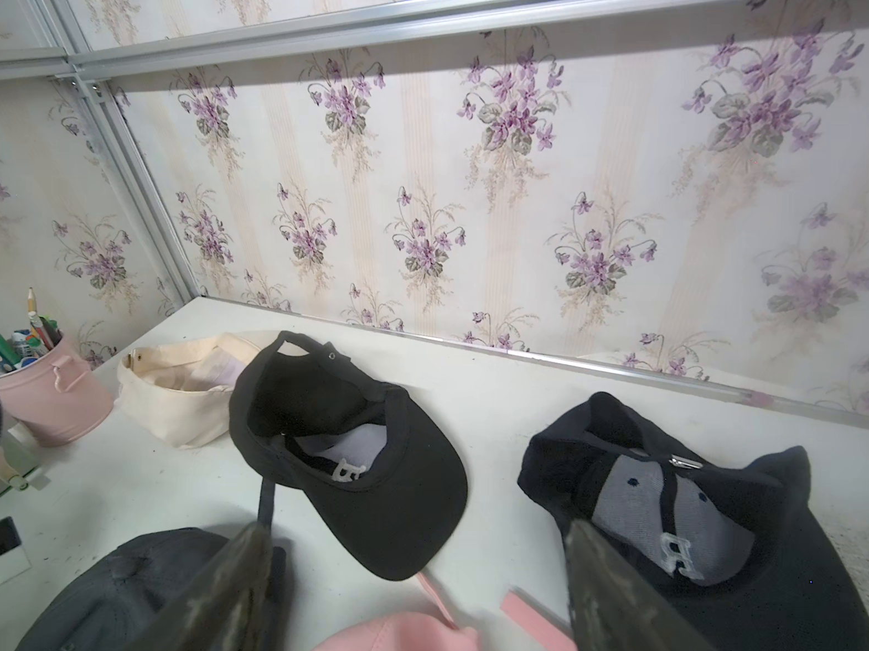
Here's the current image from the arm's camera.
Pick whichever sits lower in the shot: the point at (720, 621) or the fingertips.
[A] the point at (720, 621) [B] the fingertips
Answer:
A
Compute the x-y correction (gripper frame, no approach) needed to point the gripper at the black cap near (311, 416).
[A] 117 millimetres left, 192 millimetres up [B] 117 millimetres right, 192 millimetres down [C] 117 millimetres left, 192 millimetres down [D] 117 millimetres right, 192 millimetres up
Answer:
C
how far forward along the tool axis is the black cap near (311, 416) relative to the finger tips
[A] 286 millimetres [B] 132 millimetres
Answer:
A
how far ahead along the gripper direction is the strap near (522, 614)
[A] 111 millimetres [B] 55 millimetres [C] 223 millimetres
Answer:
A
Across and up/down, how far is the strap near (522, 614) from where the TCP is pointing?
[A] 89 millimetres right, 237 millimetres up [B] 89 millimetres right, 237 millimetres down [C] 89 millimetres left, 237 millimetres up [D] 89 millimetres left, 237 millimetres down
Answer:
B
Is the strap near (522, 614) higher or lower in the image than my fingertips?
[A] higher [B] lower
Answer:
B
